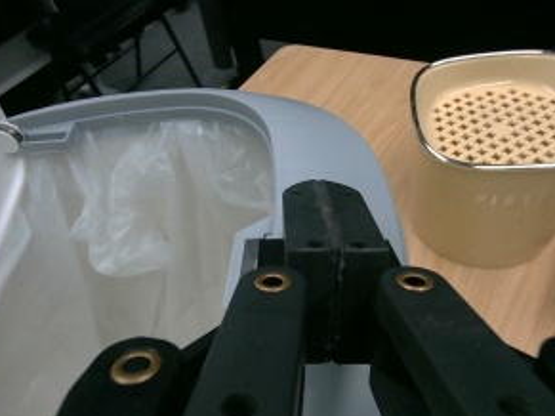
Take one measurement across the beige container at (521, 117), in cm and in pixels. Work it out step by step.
Actual size ≈ 18.0 cm
Opposite edges: (520, 52), (520, 262)
Size in pixels = 262 - 52 = 210 px
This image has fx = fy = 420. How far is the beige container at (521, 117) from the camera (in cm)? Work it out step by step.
Depth = focal length · actual size / size in pixels = 420 · 18.0 / 210 = 36.0 cm
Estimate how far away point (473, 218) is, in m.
0.33
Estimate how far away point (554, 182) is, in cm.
28.3
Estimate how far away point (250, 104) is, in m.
0.17
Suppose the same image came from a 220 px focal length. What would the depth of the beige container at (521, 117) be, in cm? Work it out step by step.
Depth = focal length · actual size / size in pixels = 220 · 18.0 / 210 = 18.9 cm
